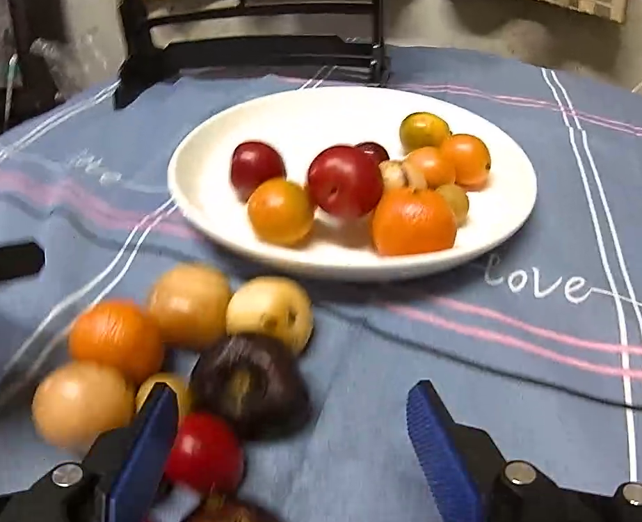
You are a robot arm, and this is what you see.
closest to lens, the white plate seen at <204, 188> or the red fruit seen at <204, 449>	red fruit
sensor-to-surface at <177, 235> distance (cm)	26.6
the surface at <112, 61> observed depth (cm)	134.5
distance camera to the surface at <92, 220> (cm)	29.2
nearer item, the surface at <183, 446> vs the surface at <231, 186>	surface at <183, 446>
